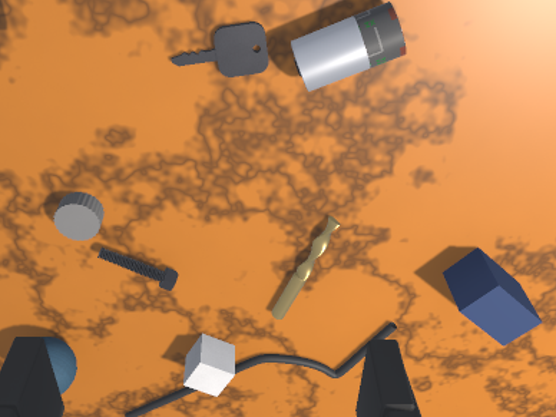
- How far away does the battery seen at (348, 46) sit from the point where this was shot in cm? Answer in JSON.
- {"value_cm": 27.3}
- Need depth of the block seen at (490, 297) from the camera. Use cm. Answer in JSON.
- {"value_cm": 35.3}
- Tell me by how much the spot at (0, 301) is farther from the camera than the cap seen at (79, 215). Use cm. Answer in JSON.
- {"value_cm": 5.2}
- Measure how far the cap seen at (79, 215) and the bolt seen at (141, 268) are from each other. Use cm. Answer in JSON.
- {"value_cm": 5.4}
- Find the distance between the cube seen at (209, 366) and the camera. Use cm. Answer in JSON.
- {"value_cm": 39.1}
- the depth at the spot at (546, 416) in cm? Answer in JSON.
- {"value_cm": 48.3}
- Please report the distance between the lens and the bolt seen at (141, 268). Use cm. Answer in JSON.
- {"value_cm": 36.2}
